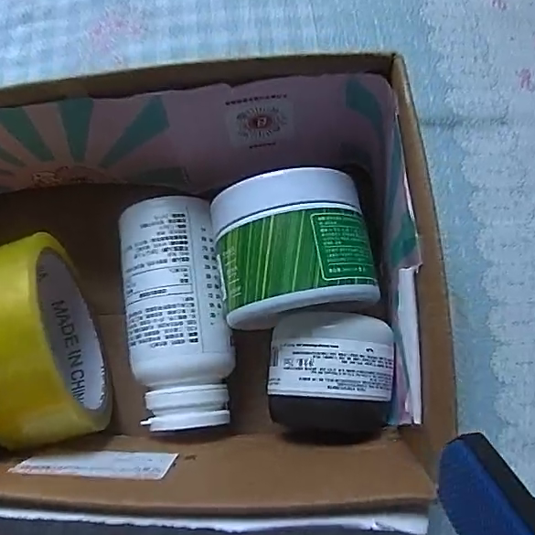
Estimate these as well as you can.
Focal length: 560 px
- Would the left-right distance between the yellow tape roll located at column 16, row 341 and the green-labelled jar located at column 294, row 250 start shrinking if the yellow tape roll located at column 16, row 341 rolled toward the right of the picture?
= yes
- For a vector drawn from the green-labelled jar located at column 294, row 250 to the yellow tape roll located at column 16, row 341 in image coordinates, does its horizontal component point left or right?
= left
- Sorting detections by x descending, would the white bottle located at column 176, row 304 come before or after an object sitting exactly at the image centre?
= after
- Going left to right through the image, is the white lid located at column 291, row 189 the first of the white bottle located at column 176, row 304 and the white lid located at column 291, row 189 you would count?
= no
